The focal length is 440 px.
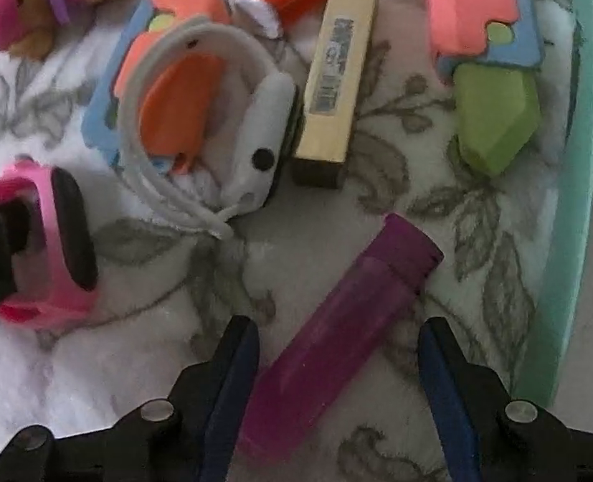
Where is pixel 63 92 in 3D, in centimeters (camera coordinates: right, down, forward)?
(-9.7, -5.9, 15.6)

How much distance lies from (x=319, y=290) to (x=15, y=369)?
4.53 inches

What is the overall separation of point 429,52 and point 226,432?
0.450 feet

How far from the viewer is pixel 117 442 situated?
69 millimetres

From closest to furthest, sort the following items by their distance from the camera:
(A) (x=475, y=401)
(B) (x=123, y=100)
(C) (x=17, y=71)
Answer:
(A) (x=475, y=401), (B) (x=123, y=100), (C) (x=17, y=71)

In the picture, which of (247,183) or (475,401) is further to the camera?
(247,183)

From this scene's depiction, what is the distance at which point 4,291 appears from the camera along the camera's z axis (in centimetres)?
8.1

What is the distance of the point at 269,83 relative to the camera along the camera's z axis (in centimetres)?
11.3

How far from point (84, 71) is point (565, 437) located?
19.6cm

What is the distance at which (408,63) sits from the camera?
0.143 m

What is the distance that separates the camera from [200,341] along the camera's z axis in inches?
5.10

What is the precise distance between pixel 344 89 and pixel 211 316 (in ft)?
0.256

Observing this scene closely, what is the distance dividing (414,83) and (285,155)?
0.187 ft

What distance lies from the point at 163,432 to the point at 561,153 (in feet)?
0.473

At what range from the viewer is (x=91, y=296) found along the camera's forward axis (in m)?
0.130

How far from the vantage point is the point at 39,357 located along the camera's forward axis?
5.25 inches

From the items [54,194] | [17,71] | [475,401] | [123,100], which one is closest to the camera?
[475,401]

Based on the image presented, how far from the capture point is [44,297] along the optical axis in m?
0.115

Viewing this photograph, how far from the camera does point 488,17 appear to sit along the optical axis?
0.123 m

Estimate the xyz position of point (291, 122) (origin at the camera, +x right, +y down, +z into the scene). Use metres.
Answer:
(-0.002, -0.032, 0.115)

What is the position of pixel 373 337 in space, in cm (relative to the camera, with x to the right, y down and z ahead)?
(2.1, 2.6, 11.7)

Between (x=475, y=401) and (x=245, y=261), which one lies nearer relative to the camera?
(x=475, y=401)

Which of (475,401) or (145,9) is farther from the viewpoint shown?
(145,9)
